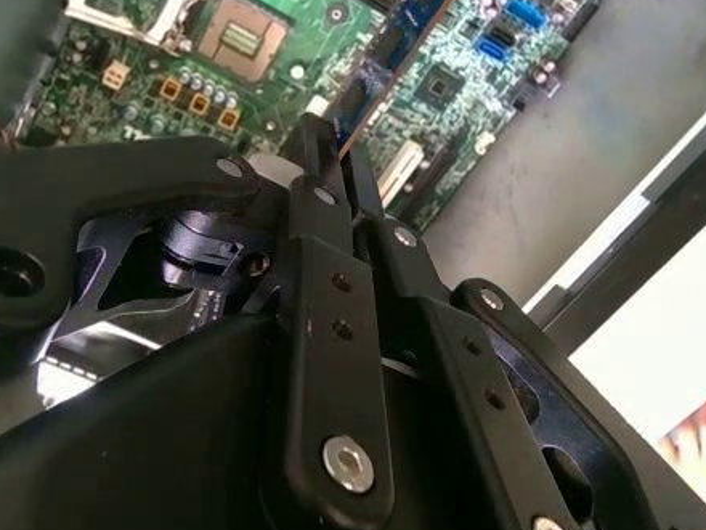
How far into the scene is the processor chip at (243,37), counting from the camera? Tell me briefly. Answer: Approximately 13.7 inches.
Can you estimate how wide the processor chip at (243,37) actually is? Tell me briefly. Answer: I'd estimate 1.5 inches.
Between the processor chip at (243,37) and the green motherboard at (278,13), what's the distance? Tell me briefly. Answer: They're about 0.9 inches apart.
